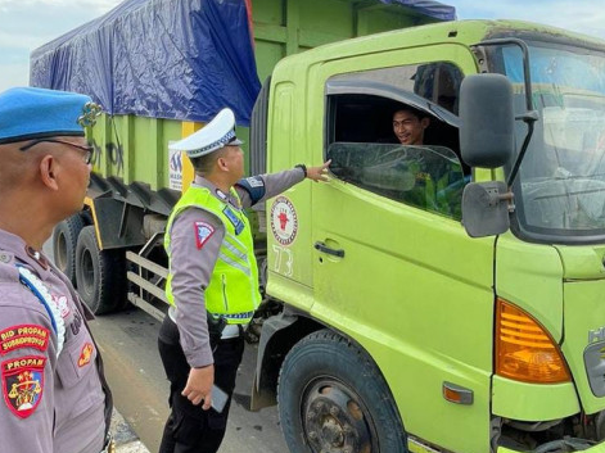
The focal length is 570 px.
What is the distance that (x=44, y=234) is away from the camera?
125 centimetres

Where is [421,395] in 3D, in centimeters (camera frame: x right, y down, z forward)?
(48, 69, 229)

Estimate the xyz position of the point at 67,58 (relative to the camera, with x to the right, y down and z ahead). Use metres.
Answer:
(-2.53, -1.81, 6.16)

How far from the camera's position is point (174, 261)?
2271 mm

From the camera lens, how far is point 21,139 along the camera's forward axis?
1.16 meters

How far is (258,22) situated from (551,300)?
2792 mm

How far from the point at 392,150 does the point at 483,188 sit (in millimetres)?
690

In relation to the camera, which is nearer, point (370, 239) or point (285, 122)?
point (370, 239)

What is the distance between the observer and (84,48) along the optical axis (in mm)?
5687

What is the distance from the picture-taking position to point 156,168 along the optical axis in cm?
461

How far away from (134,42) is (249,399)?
10.0 ft

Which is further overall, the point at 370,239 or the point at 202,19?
the point at 202,19

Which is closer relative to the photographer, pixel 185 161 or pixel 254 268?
pixel 254 268

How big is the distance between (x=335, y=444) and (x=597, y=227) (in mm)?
1532

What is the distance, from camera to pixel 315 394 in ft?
9.34

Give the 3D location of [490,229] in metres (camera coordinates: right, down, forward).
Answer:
(0.63, 0.01, 1.93)

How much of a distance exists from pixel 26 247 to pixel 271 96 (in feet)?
7.25

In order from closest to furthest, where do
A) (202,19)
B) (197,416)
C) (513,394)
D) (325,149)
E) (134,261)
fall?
(513,394)
(197,416)
(325,149)
(202,19)
(134,261)

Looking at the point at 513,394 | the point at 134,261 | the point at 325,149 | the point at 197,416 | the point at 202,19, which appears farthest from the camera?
the point at 134,261

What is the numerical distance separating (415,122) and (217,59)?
1750 millimetres

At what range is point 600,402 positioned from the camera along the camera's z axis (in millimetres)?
2107

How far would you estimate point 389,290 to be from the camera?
2442 millimetres

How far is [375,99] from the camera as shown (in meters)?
2.67
